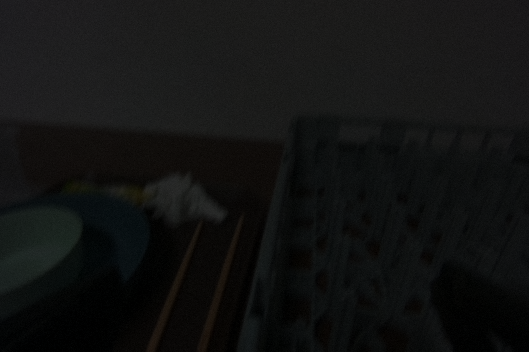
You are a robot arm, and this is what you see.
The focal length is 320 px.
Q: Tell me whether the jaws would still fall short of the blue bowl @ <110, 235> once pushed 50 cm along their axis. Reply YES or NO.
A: NO
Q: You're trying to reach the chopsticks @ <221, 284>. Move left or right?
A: Left
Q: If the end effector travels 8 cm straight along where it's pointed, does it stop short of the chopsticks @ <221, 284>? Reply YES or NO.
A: YES
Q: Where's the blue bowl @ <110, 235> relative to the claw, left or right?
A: Left
